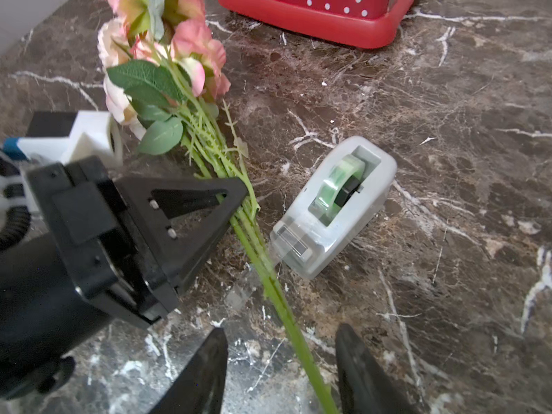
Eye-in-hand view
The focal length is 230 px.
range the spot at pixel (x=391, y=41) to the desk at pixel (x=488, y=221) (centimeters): 21.8
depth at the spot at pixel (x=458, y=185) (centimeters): 21.8
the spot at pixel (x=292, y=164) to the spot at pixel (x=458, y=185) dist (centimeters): 16.2
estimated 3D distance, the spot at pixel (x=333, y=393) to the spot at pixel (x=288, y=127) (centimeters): 24.3
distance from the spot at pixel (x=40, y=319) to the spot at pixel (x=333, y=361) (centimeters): 18.1
